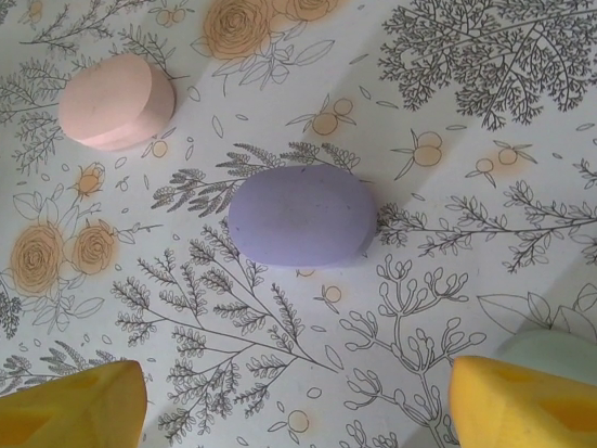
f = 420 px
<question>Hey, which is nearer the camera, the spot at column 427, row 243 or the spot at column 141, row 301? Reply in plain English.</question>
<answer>The spot at column 427, row 243 is in front.</answer>
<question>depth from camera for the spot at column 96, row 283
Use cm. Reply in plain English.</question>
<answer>It's about 22.1 centimetres away.</answer>
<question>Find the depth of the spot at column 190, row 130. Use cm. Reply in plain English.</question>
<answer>It's about 21.7 centimetres away.</answer>
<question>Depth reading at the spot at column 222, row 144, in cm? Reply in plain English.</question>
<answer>Close to 20.9 centimetres.</answer>
